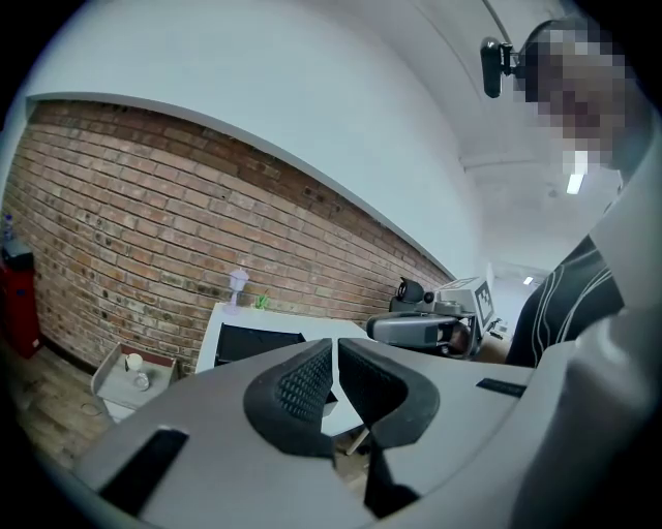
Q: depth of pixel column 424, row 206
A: The depth at pixel column 424, row 206 is 104.6 cm.
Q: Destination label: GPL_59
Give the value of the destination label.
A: GPL_59
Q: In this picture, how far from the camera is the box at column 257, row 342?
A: The distance between the lens and the box at column 257, row 342 is 35.5 cm.
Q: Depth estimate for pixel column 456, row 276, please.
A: From the viewpoint of this photo, pixel column 456, row 276 is 170.4 cm away.
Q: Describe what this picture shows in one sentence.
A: A fisheye view past a pair of dark gripper jaws shows a white table with various items against a brick wall, with a person with a blurred face on the right.
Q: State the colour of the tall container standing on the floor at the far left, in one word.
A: Red
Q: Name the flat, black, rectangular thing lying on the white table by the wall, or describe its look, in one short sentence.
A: It is a flat, dark rectangular panel or tray with a thin edge.
